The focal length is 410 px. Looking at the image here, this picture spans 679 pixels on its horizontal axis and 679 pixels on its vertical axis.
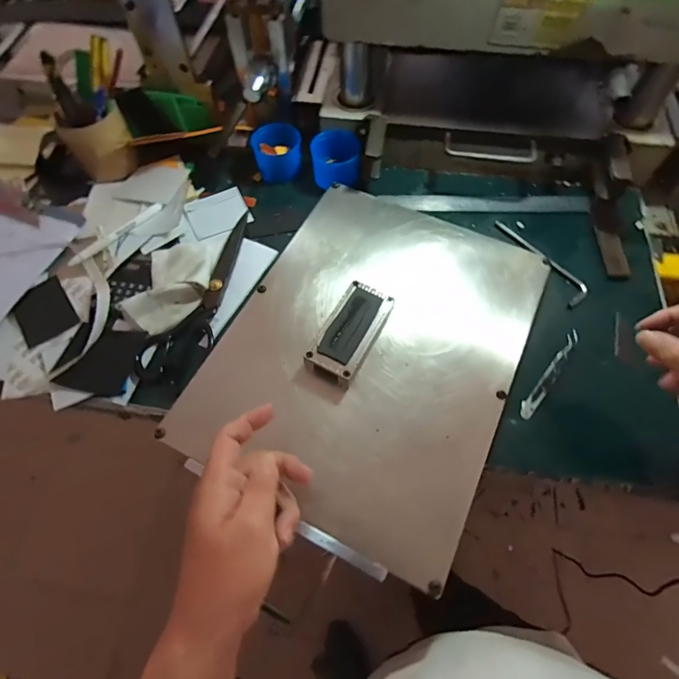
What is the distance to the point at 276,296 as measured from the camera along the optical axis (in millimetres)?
461

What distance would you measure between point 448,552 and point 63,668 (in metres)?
1.528

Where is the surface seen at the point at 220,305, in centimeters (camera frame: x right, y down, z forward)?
(-14.0, -4.0, 47.9)

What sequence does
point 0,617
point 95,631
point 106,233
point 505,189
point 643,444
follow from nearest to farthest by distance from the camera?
point 643,444, point 106,233, point 505,189, point 0,617, point 95,631

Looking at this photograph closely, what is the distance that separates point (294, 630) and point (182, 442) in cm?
91.3

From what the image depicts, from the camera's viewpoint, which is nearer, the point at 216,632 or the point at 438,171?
the point at 216,632

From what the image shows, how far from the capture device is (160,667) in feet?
0.764

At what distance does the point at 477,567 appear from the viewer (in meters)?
1.123

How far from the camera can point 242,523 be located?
258 millimetres

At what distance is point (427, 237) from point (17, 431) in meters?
1.471

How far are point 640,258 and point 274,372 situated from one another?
0.468m

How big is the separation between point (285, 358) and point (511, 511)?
3.547 feet

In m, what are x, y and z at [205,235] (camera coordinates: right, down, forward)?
(-0.176, -0.136, 0.534)

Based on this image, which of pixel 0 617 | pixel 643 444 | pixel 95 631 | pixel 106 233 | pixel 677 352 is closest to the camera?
pixel 677 352

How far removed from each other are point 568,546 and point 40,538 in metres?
1.641

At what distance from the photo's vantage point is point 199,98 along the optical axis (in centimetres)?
57.2

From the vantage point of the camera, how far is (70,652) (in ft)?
4.126

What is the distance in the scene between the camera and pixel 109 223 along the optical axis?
0.524 m

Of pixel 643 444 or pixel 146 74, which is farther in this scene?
pixel 146 74

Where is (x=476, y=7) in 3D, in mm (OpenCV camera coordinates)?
(144, -348, 431)

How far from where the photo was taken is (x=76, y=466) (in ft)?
4.701

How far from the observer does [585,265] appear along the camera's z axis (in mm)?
511

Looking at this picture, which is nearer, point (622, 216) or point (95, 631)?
point (622, 216)
